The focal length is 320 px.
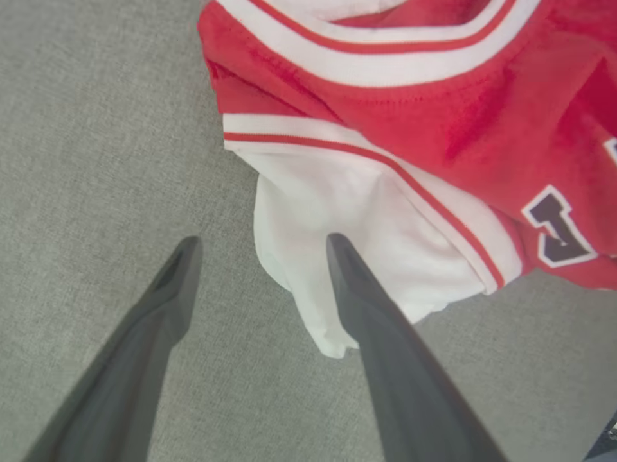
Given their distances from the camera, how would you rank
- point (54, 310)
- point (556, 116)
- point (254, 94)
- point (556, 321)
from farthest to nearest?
1. point (556, 321)
2. point (54, 310)
3. point (254, 94)
4. point (556, 116)

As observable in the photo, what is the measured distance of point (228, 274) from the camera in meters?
0.158

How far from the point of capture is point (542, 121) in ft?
0.344

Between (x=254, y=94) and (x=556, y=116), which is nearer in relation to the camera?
(x=556, y=116)

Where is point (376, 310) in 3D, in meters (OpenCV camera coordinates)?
(0.016, 0.019, 0.076)

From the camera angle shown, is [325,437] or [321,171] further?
[325,437]

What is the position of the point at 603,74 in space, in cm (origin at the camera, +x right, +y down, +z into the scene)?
(9.2, -4.9, 9.9)

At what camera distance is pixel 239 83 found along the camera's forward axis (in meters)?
0.137

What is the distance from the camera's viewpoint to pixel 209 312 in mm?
159

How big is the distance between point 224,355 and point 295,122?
123 millimetres

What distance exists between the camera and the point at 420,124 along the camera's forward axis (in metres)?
0.113

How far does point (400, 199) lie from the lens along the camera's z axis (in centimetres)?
14.3

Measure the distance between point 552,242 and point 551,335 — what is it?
0.298 feet

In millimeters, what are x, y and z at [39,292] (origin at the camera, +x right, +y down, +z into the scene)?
(-147, 34, 156)

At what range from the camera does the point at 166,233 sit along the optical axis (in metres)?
0.154

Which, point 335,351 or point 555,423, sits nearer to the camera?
point 335,351

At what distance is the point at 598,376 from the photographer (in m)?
0.194

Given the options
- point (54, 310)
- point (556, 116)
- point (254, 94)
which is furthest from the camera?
point (54, 310)

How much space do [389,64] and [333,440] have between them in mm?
184

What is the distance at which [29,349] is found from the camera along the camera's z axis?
0.159m

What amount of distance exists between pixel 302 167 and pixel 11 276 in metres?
0.172

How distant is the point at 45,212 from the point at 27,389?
104 mm

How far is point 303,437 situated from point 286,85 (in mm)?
179
